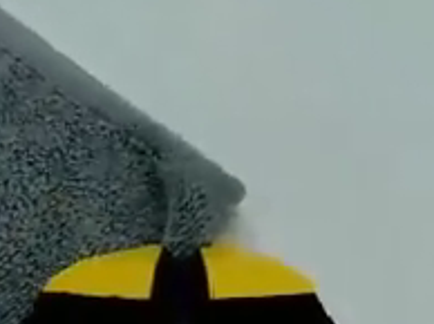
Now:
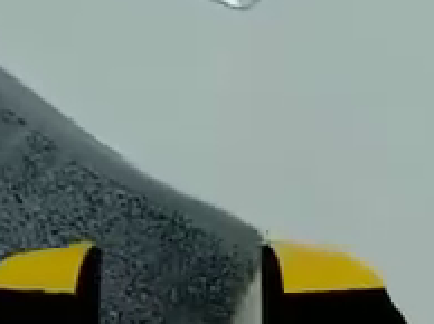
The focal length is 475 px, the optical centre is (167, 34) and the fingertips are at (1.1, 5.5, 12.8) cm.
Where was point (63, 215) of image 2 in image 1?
[41, 146]
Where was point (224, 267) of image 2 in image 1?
[200, 207]
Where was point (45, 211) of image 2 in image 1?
[22, 141]
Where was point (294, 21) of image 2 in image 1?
out of view
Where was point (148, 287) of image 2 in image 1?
[126, 227]
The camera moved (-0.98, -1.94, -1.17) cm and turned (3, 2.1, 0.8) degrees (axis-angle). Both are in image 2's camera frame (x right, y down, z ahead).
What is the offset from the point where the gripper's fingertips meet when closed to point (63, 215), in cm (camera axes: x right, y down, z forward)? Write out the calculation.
Same point in image 1: (41, 146)
Lens distortion: noticeable, but triangulation still works here
With the camera's turn undone = (41, 146) rotated by (-3, -2.1, -0.8) degrees = (22, 176)
Parallax in x = 22 - 63 = -41 px
Pixels from centre = 22 - 167 = -145 px
Depth = (focal length * move right - pixels from centre * move ahead) / parallax = (475 * (-0.98) - (-145) * (-1.17)) / (-41) = (-465.5 - 169.65) / (-41) = -635.15 / (-41) = 15.5 cm
Right of the camera ≈ -3.7 cm
Down from the camera ≈ 6.4 cm
From the fingertips = (right, down, depth) - fingertips = (-3.7, 6.4, 15.5) - (1.1, 5.5, 12.8) = (-4.8, 0.9, 2.7) cm
Between the fingers? no
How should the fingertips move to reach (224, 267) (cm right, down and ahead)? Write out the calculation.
Same point in image 1: (200, 207)
Lens distortion: too large to triangulate
Depth by eye ≈ 13.9 cm
Right of the camera ≈ 1.8 cm
Down from the camera ≈ 7.5 cm
From the fingertips = (right, down, depth) - fingertips = (1.8, 7.5, 13.9) - (1.1, 5.5, 12.8) = (0.7, 2.0, 1.1) cm
Between the fingers? no
